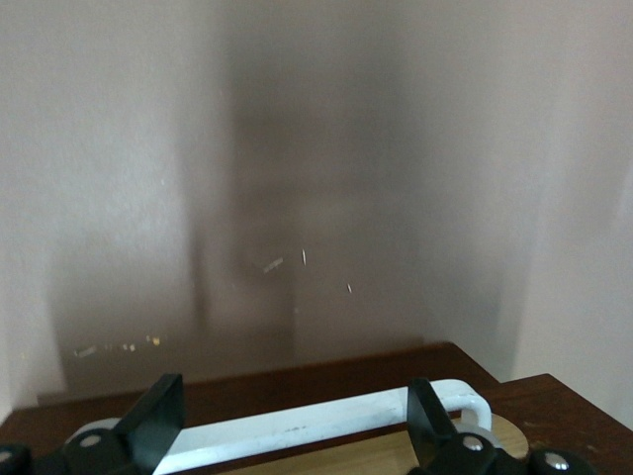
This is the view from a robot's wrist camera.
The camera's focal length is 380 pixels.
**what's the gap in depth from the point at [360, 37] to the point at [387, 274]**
54 mm

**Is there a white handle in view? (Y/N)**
Y

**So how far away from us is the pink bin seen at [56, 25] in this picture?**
I can't see the pink bin here.

